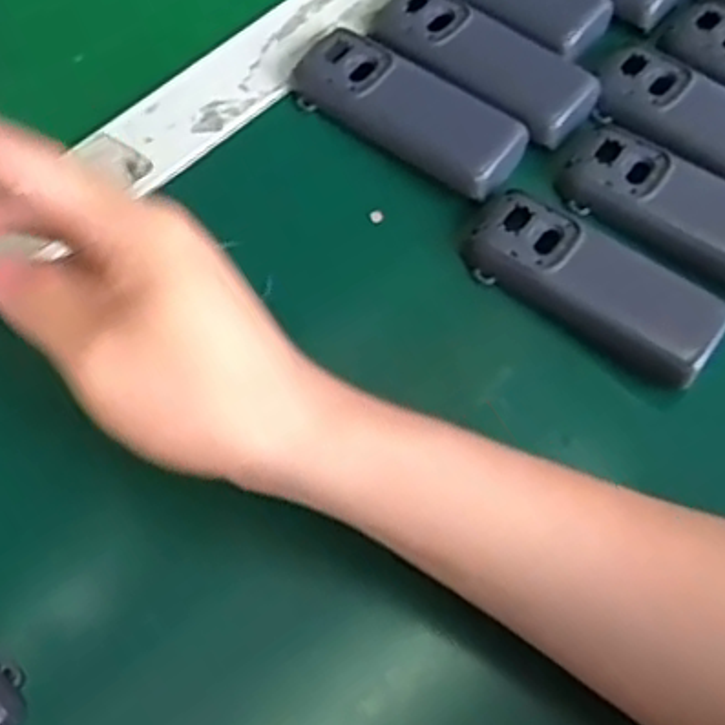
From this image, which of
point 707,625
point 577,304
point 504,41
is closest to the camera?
point 707,625

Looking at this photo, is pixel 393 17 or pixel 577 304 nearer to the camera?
pixel 577 304

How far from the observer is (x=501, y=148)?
0.43 meters

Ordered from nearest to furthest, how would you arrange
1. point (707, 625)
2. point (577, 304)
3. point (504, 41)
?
point (707, 625) < point (577, 304) < point (504, 41)

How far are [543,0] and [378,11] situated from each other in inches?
3.00

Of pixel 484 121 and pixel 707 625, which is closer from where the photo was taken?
pixel 707 625

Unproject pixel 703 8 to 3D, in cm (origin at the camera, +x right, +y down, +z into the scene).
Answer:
(16.0, -16.6, 47.8)

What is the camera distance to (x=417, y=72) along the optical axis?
0.45 metres

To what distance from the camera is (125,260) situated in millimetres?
320

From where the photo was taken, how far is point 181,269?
1.037 feet

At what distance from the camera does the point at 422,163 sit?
0.44m

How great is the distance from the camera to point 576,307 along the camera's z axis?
41.2 centimetres

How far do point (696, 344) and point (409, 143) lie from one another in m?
0.14

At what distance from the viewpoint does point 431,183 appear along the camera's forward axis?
0.44 metres

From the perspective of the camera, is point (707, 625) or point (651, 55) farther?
point (651, 55)

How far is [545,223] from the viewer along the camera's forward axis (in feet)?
1.39

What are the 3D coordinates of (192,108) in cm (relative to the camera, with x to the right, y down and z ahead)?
(-7.5, -11.3, 45.1)

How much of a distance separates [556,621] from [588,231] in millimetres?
162

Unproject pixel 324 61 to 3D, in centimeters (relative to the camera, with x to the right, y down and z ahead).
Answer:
(-1.7, -13.4, 45.0)

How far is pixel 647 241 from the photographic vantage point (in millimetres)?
435

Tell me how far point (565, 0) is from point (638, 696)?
11.99 inches

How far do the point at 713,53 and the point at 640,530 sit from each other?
250 millimetres

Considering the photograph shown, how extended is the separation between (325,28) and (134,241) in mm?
201
